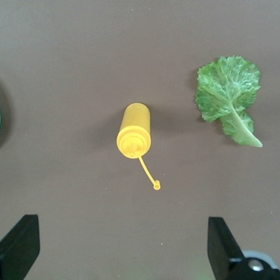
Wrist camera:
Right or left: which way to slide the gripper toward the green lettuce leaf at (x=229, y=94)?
right
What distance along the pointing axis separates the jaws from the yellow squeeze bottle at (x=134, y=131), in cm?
~23 cm
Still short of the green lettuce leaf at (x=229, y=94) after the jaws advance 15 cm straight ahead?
yes
